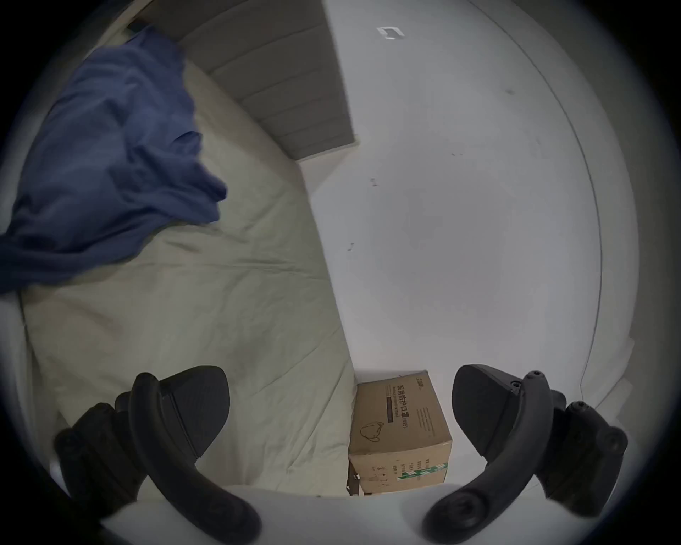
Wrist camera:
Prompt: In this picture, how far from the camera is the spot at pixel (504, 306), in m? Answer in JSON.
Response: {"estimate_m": 1.051}

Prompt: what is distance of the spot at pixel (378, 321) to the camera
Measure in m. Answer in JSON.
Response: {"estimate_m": 1.185}

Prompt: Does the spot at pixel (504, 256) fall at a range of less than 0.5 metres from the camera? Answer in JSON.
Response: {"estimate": false}

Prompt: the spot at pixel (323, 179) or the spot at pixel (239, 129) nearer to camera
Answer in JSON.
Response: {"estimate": "spot at pixel (239, 129)"}

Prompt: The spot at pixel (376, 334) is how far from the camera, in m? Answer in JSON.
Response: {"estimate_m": 1.198}

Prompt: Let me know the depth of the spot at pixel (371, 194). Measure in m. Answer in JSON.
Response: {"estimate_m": 1.086}

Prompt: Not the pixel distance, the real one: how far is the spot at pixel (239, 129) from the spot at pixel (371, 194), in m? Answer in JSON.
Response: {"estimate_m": 0.807}

